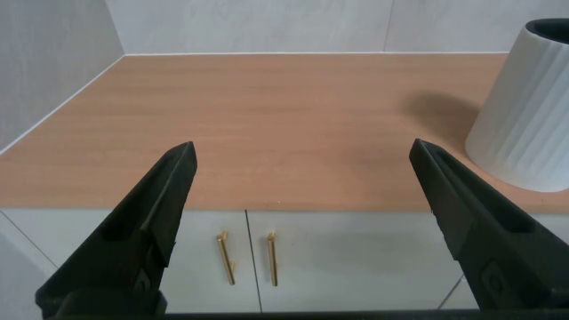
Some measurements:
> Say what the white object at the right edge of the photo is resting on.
The brown wood-coloured countertop.
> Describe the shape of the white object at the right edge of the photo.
It is roughly cylindrical with a round, open top.
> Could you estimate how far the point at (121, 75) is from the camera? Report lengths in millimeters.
Close to 761 mm.
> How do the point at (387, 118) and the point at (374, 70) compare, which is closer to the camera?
the point at (387, 118)
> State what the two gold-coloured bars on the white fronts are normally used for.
They are handles used for pulling the cabinet doors open.
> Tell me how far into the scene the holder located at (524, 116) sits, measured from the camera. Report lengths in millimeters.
Around 377 mm.
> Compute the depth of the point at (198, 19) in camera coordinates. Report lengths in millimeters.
About 812 mm from the camera.
